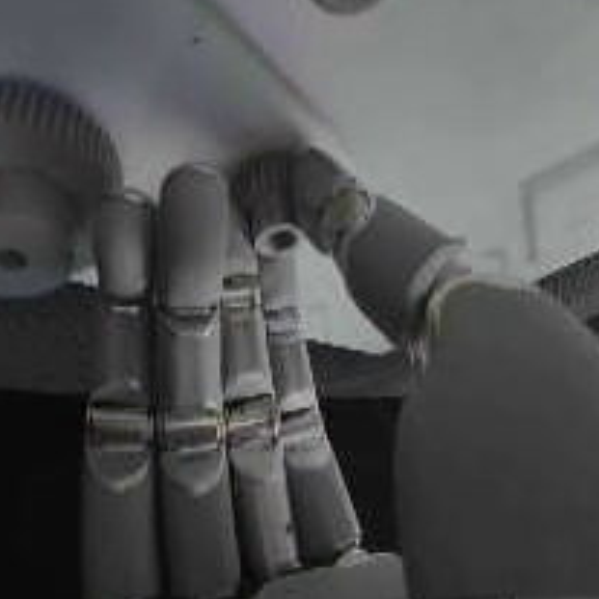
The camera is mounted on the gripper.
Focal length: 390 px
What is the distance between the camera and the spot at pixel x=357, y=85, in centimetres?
8.5 cm

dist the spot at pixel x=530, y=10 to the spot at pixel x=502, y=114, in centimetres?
3.9 cm

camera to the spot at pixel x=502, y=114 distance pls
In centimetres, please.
10.6 cm

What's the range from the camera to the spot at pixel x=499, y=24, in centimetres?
7.4 cm

